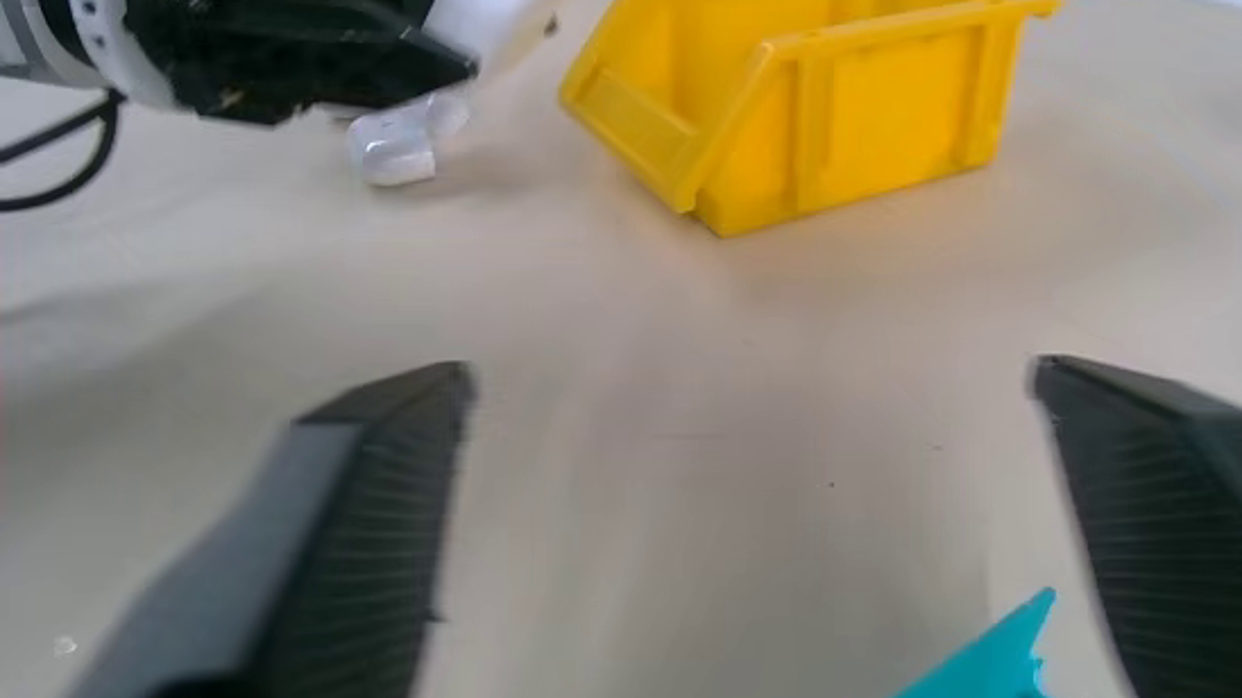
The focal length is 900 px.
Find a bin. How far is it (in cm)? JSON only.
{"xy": [783, 84], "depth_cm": 33.7}
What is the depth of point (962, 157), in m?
0.413
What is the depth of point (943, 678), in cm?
16.5
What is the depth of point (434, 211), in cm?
40.5
